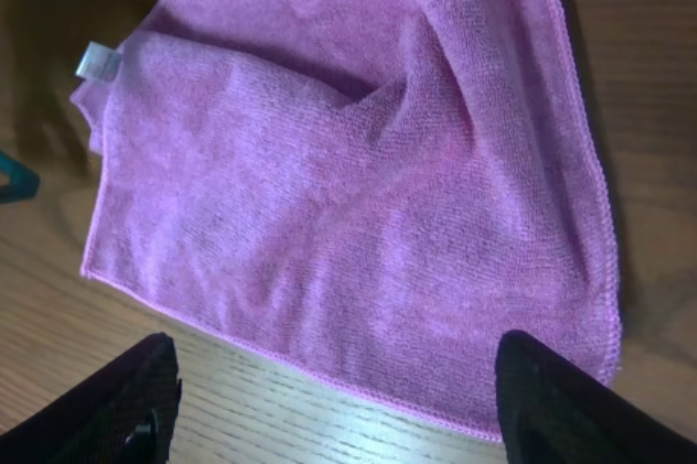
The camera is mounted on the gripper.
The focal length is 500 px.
> How far forward of the tool tip is the small white label, along the tool axis in centimeters?
20.1
> In which direction and by how much should the end effector translate sideways to align with the small white label in centimeters? Use signs: + is left.
+12.8
> How far does the cloth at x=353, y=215 sit from the gripper fingertips in centimeters?
14.3
> vertical offset, wrist-cam image, gripper line to the small white label
Give it in centimeters. Count up as positive.
+2.2
